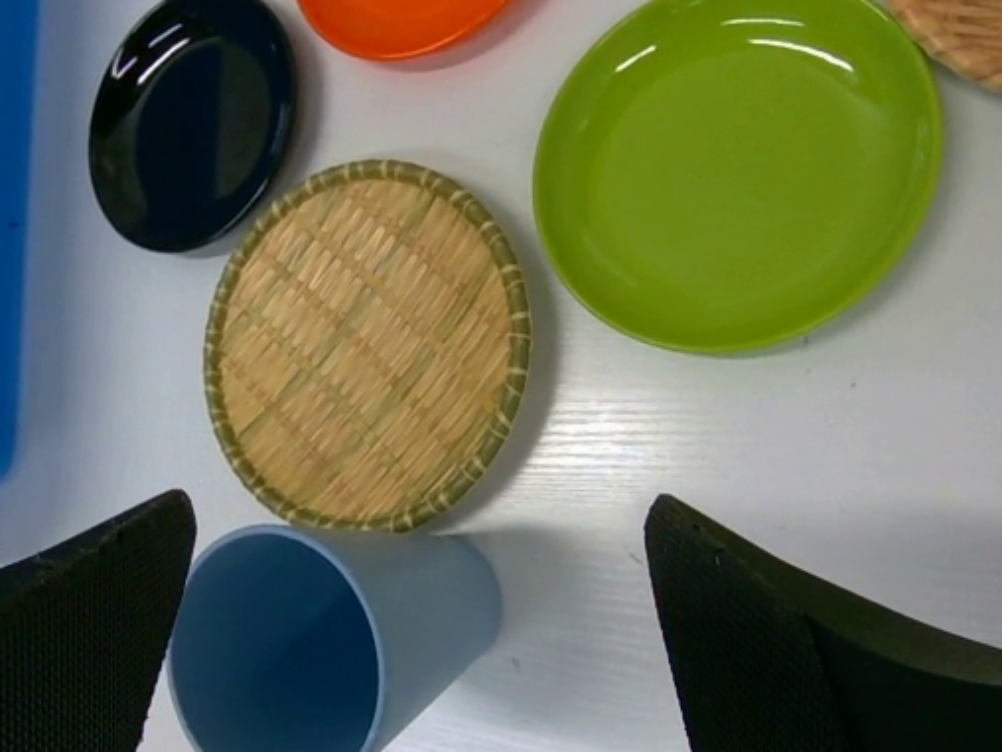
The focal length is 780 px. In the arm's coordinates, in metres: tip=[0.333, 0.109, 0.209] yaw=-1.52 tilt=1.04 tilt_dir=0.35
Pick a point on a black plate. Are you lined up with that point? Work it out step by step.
Black plate: pixel (196, 107)
Spot straight below the gripper: (646, 498)
Gap right in the picture: about -0.241 m
Gap up in the picture: about 0.216 m
Picture right, in the arm's axes = (cos(yaw), sin(yaw)) = (cos(-1.52), sin(-1.52)) = (0.051, -0.999)
Picture up, in the arm's axes = (-sin(yaw), cos(yaw)) = (0.999, 0.051)
Move = gap right * picture right + gap up * picture up = -0.241 * (0.051, -0.999) + 0.216 * (0.999, 0.051) = (0.203, 0.252) m
Target = tip + move = (0.333, 0.109) + (0.203, 0.252) = (0.536, 0.361) m
Length of the move = sqrt(0.203^2 + 0.252^2) = 0.324 m
Lined up (within 0.02 m)? 0.324 >= 0.02, so no
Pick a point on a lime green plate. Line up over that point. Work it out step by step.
Lime green plate: pixel (738, 156)
Spot straight below the gripper: (646, 498)
Gap right in the picture: about 0.042 m
Gap up in the picture: about 0.135 m
Picture right, in the arm's axes = (cos(yaw), sin(yaw)) = (cos(-1.52), sin(-1.52)) = (0.051, -0.999)
Picture up, in the arm's axes = (-sin(yaw), cos(yaw)) = (0.999, 0.051)
Move = gap right * picture right + gap up * picture up = 0.042 * (0.051, -0.999) + 0.135 * (0.999, 0.051) = (0.137, -0.035) m
Target = tip + move = (0.333, 0.109) + (0.137, -0.035) = (0.470, 0.074) m
Length of the move = sqrt(0.137^2 + (-0.035)^2) = 0.141 m
Lined up before moving (within 0.02 m)? 0.141 >= 0.02, so no
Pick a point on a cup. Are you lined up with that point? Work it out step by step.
Cup: pixel (314, 640)
Spot straight below the gripper: (646, 498)
Gap right in the picture: about -0.123 m
Gap up in the picture: about -0.059 m
Picture right, in the arm's axes = (cos(yaw), sin(yaw)) = (cos(-1.52), sin(-1.52)) = (0.051, -0.999)
Picture up, in the arm's axes = (-sin(yaw), cos(yaw)) = (0.999, 0.051)
Move = gap right * picture right + gap up * picture up = -0.123 * (0.051, -0.999) + (-0.059) * (0.999, 0.051) = (-0.065, 0.120) m
Target = tip + move = (0.333, 0.109) + (-0.065, 0.120) = (0.268, 0.229) m
Length of the move = sqrt((-0.065)^2 + 0.120^2) = 0.136 m
Lined up (within 0.02 m)? 0.136 >= 0.02, so no
